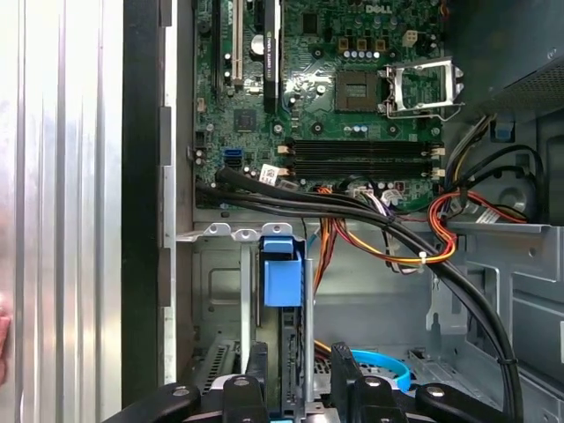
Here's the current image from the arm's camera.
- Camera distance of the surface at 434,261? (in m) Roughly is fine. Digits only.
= 0.26
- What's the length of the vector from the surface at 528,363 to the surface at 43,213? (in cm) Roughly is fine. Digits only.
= 43
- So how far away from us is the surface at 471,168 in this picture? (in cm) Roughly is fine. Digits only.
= 33
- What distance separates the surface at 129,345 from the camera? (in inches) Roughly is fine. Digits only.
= 7
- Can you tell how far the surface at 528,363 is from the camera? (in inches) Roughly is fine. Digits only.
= 9
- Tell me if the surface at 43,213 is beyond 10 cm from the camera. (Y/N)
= Y
